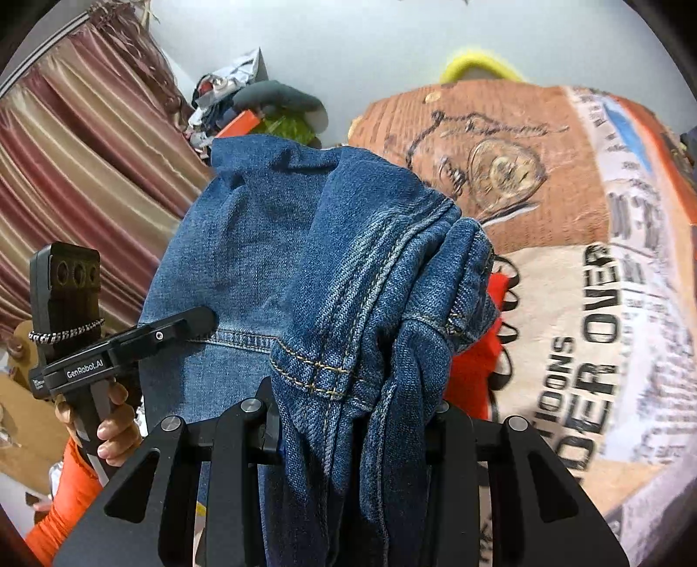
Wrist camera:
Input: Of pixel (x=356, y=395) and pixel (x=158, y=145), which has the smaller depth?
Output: pixel (x=356, y=395)
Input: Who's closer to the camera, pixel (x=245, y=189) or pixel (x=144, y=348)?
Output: pixel (x=144, y=348)
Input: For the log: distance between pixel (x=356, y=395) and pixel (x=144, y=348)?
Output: approx. 136mm
